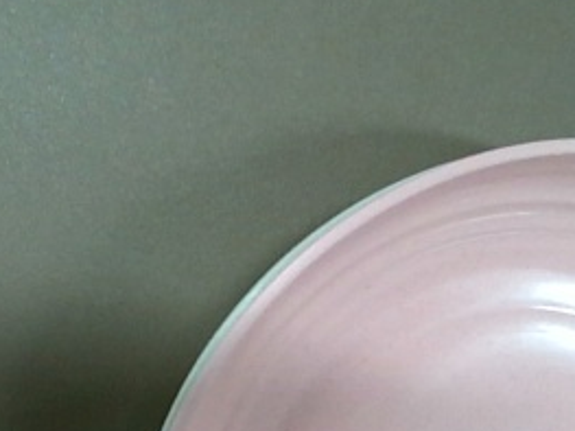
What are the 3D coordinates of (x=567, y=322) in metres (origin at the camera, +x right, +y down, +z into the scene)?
(0.066, 0.026, 0.213)

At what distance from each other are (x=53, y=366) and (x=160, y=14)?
0.085 metres

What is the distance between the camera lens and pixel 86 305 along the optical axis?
0.193 m

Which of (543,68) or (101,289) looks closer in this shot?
(101,289)

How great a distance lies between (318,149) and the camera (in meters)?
0.207

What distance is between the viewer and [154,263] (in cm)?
19.7

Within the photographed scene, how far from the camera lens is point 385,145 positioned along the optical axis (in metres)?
0.212

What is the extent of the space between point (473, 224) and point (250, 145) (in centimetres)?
5.3

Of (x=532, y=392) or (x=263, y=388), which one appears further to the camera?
(x=532, y=392)

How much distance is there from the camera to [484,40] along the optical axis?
8.60 inches

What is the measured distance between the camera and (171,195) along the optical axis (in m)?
0.198

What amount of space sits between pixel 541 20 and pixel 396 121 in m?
0.044

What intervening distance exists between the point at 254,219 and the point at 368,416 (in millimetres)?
54

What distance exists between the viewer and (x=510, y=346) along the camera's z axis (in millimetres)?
210

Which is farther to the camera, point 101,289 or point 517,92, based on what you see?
point 517,92

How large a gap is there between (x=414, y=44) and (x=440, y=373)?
7.9 centimetres

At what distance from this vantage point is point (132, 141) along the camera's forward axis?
0.196 m

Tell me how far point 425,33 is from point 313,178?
0.044 m

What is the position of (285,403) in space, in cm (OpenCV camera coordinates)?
(-0.1, 4.3, 19.1)

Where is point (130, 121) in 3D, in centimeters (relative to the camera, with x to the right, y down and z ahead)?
(-3.7, -2.2, 19.5)

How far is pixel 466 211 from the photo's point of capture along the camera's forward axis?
0.191 m
